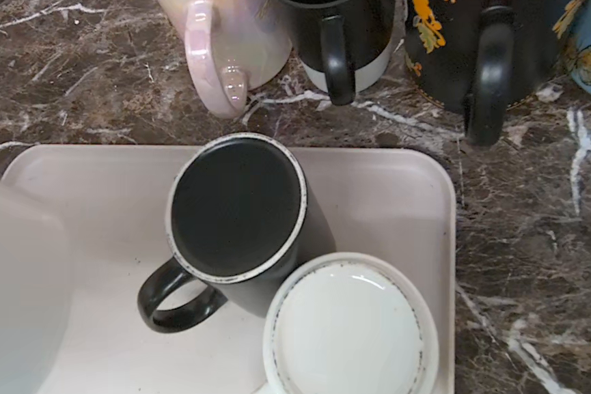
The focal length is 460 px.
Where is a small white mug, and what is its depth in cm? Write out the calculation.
Location: (347, 342)
Opposite edges: (264, 335), (433, 386)
Span in pixels = √((433 - 264)² + (386 - 335)²) = 177 px
True span ≈ 7.8 cm
Depth = focal length × true span / span in pixels = 460 × 7.8 / 177 = 20.3 cm
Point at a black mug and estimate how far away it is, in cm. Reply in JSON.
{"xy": [238, 207], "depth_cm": 23.9}
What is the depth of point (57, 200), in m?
0.403
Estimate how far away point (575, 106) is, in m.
0.307
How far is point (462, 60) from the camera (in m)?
0.278
